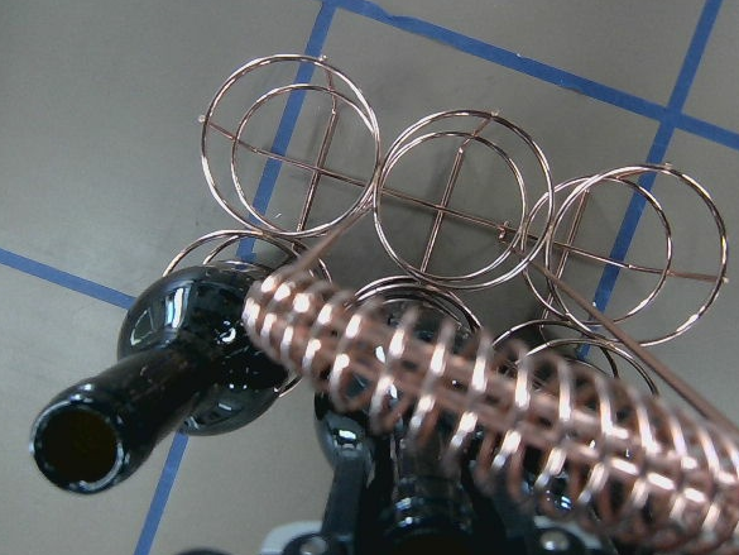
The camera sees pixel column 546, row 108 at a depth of thirty-eight centimetres.
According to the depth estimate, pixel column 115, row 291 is forty-one centimetres from the camera.
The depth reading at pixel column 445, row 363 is eight centimetres.
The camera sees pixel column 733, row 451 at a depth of eight centimetres.
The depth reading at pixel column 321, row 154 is thirty-nine centimetres.
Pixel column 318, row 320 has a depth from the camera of eight centimetres.
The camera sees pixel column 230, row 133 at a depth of forty centimetres.
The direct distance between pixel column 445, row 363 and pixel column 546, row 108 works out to thirty-five centimetres.
